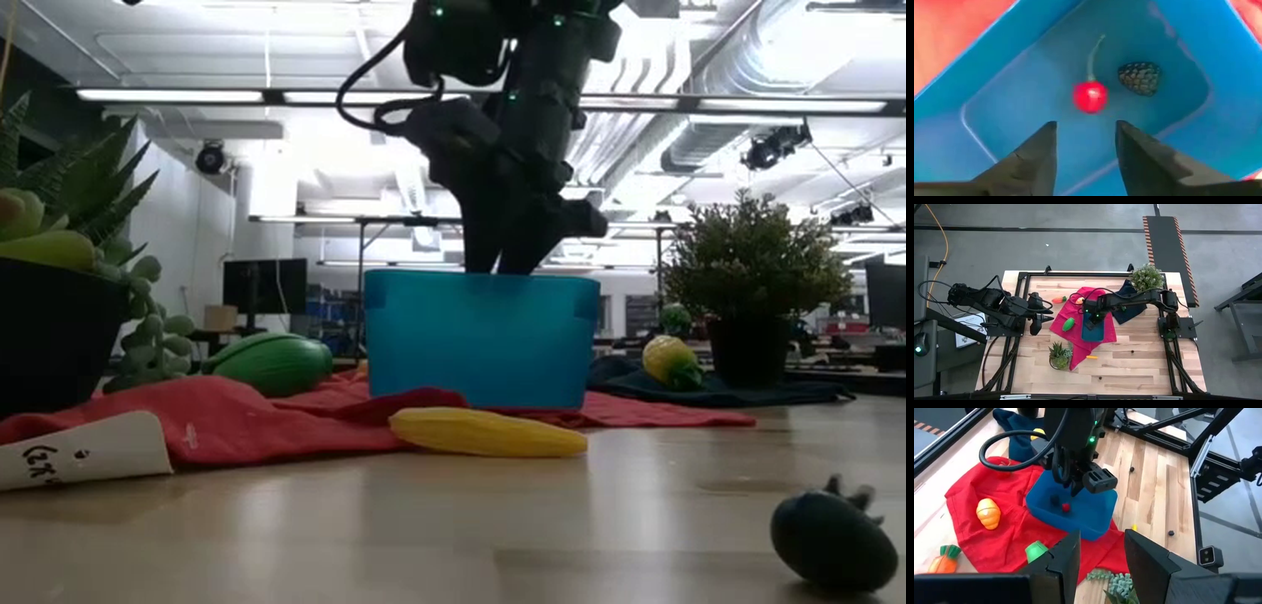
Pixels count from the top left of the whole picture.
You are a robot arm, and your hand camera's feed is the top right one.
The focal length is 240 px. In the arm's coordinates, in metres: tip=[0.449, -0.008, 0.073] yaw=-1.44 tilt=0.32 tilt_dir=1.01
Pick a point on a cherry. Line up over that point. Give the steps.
Cherry: pixel (1089, 95)
Where the gripper would land: (1103, 103)
Error right in the picture ≈ -0.009 m
Error up in the picture ≈ 0.007 m
Picture right, in the arm's axes = (cos(yaw), sin(yaw)) = (cos(-1.44), sin(-1.44)) = (0.130, -0.991)
Picture up, in the arm's axes = (-sin(yaw), cos(yaw)) = (0.991, 0.130)
Move = error right × picture right + error up × picture up = -0.009 × (0.130, -0.991) + 0.007 × (0.991, 0.130) = (0.006, 0.010) m
Target = tip + move = (0.449, -0.008) + (0.006, 0.010) = (0.455, 0.002) m
Distance to move = √(0.006² + 0.010²) = 0.012 m
Lined up to begin with (within 0.02 m)? 0.012 < 0.02, so yes
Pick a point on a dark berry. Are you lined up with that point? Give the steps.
Dark berry: pixel (1138, 77)
Where the gripper would land: (1103, 103)
Error right in the picture ≈ 0.023 m
Error up in the picture ≈ 0.018 m
Picture right, in the arm's axes = (cos(yaw), sin(yaw)) = (cos(-1.44), sin(-1.44)) = (0.130, -0.991)
Picture up, in the arm's axes = (-sin(yaw), cos(yaw)) = (0.991, 0.130)
Move = error right × picture right + error up × picture up = 0.023 × (0.130, -0.991) + 0.018 × (0.991, 0.130) = (0.021, -0.020) m
Target = tip + move = (0.449, -0.008) + (0.021, -0.020) = (0.470, -0.028) m
Distance to move = √(0.021² + (-0.020)²) = 0.029 m
Lined up (within 0.02 m)? 0.029 ≥ 0.02, so no
